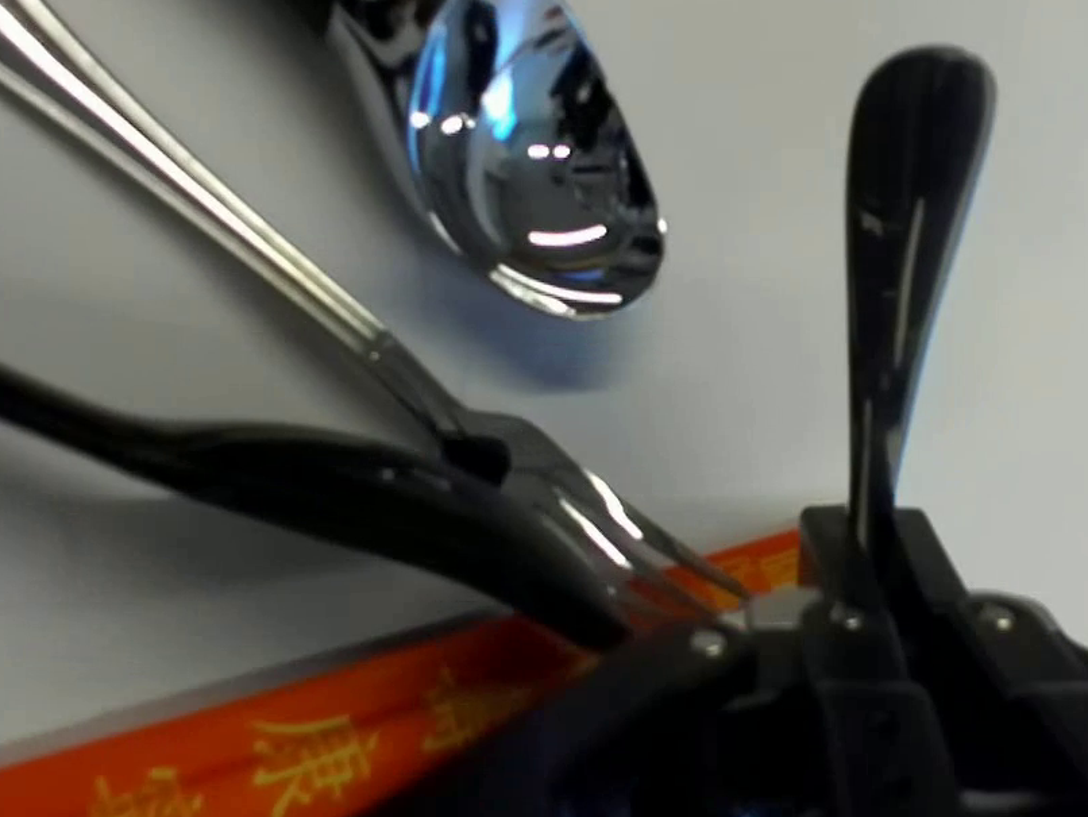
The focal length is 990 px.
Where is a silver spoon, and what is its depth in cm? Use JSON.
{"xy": [496, 122], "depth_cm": 17.0}
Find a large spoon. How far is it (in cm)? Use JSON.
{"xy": [922, 108], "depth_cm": 13.5}
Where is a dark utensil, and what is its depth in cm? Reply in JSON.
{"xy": [323, 484], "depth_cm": 15.2}
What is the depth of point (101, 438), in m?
0.15
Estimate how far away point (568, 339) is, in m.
0.20
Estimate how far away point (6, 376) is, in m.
0.15
